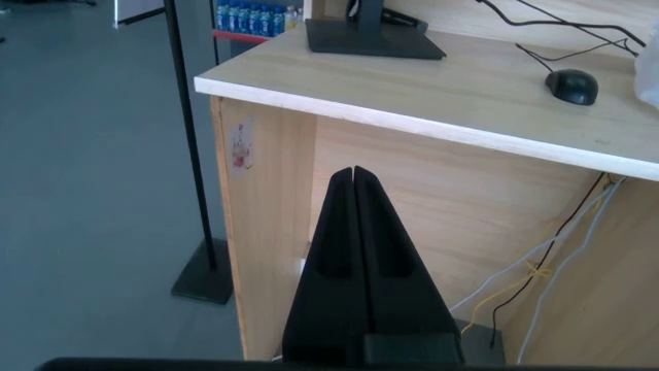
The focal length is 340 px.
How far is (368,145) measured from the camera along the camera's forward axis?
905 millimetres

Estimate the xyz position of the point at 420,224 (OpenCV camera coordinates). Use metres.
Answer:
(0.294, 0.096, 1.020)

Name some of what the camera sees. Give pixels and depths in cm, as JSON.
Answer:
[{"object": "mouse", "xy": [571, 86], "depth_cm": 42.7}]

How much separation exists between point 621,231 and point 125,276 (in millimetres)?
1511

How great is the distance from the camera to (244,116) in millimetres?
496

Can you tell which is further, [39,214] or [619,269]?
[39,214]

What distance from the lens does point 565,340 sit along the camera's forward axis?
85.8cm

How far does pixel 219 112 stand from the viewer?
43.3 cm

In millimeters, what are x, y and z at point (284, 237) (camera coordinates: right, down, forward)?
(-104, 112, 836)

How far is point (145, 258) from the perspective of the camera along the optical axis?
1.284 meters

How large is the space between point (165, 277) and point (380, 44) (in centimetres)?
113.5

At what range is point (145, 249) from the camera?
4.299 ft

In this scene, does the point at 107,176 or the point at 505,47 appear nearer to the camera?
the point at 505,47

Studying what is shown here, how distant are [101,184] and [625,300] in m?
1.943

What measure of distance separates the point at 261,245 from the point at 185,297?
0.685m

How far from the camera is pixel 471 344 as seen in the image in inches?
45.21

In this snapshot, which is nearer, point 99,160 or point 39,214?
point 39,214

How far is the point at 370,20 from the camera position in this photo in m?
0.567
